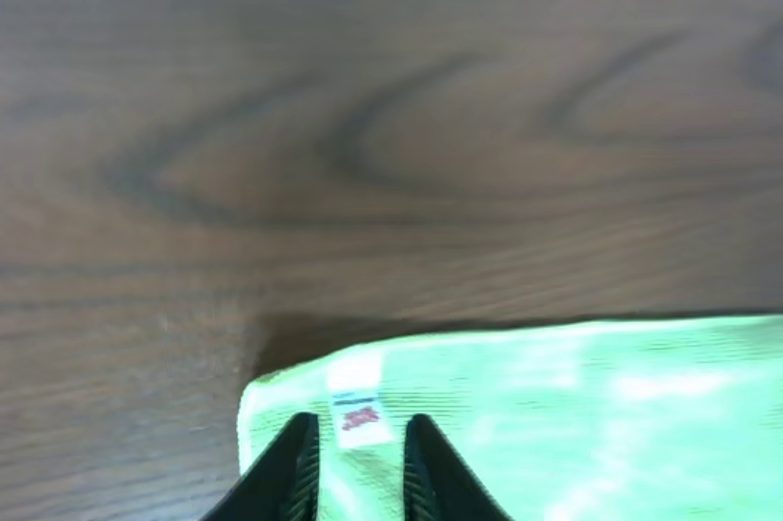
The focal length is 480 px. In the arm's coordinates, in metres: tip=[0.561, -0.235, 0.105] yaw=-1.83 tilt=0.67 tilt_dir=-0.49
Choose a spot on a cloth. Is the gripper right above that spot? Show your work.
Cloth: pixel (628, 425)
Spot straight below the gripper: (310, 395)
Offset right in the image ~ 0.145 m
Offset up in the image ~ -0.014 m
Image right, in the arm's axes = (cos(yaw), sin(yaw)) = (cos(-1.83), sin(-1.83)) = (-0.256, -0.967)
Image up, in the arm's axes = (-sin(yaw), cos(yaw)) = (0.967, -0.256)
Move = offset right * image right + offset up * image up = 0.145 * (-0.256, -0.967) + (-0.014) * (0.967, -0.256) = (-0.051, -0.137) m
Target = tip + move = (0.561, -0.235) + (-0.051, -0.137) = (0.510, -0.372) m
Length of the move = sqrt((-0.051)**2 + (-0.137)**2) = 0.146 m
Lined up (within 0.02 m)? 0.146 >= 0.02, so no
